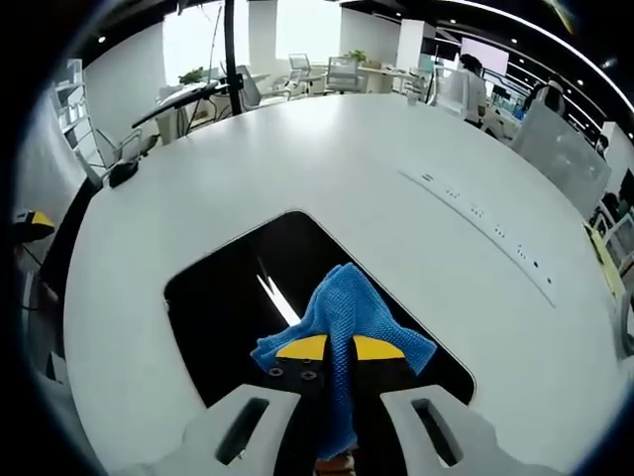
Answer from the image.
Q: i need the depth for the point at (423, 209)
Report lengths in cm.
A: 22.5 centimeters
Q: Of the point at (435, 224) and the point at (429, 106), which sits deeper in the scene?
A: the point at (429, 106)
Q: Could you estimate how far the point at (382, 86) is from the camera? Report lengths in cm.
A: 314.8 centimeters
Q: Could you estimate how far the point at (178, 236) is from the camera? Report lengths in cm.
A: 19.1 centimeters
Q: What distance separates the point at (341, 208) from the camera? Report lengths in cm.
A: 21.9 centimeters
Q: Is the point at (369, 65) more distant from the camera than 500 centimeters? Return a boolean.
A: false
